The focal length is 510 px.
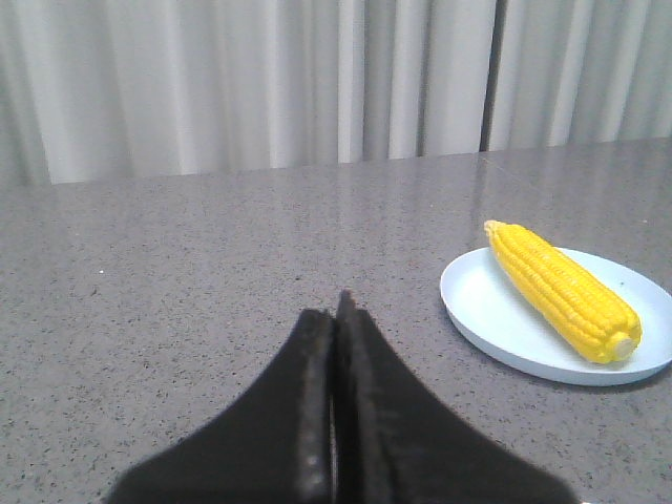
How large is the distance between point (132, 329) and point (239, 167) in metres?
0.42

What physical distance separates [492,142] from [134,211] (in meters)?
0.58

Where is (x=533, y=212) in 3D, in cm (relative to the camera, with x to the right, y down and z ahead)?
(23.8, -1.9, 62.5)

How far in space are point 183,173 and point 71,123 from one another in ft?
0.51

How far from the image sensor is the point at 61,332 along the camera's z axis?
40.9 cm

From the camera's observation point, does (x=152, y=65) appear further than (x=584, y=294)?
Yes

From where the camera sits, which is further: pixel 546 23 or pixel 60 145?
pixel 546 23

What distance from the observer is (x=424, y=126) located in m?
0.86

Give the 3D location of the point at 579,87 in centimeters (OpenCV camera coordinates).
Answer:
(40.9, -23.8, 87.7)

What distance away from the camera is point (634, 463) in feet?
0.97

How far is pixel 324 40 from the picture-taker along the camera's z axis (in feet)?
2.46

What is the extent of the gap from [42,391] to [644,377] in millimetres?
404

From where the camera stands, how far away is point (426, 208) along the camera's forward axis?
63.9 cm

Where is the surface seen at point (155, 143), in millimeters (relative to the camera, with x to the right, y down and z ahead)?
(-260, -123, 744)

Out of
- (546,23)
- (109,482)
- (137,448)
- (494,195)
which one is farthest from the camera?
(546,23)

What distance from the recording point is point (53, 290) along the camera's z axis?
1.527ft

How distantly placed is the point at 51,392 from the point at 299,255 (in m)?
0.25

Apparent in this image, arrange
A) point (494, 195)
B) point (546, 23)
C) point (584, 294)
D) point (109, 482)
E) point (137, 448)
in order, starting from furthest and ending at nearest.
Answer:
1. point (546, 23)
2. point (494, 195)
3. point (584, 294)
4. point (137, 448)
5. point (109, 482)

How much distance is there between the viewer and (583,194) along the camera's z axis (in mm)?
679

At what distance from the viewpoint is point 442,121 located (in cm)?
85.3

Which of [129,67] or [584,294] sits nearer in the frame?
[584,294]

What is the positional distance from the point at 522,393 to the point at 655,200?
0.44 m

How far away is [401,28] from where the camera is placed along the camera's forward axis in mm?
757
